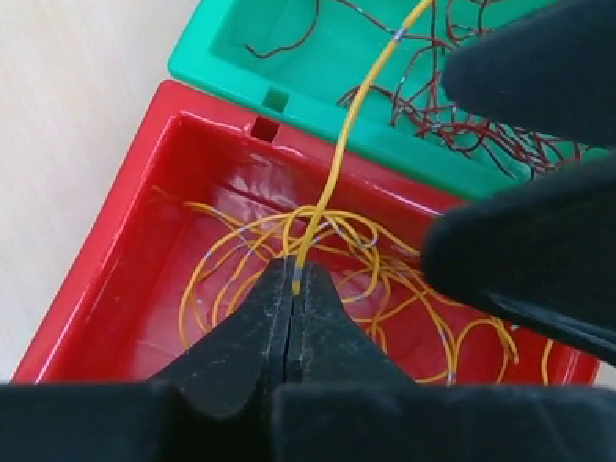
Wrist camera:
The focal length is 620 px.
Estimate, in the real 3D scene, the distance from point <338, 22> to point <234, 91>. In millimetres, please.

106

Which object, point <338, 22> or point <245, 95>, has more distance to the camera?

point <338, 22>

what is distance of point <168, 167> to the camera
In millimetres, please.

190

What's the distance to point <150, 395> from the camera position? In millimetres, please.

37

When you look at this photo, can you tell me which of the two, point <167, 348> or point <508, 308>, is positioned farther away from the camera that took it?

point <167, 348>

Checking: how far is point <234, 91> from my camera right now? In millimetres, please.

184

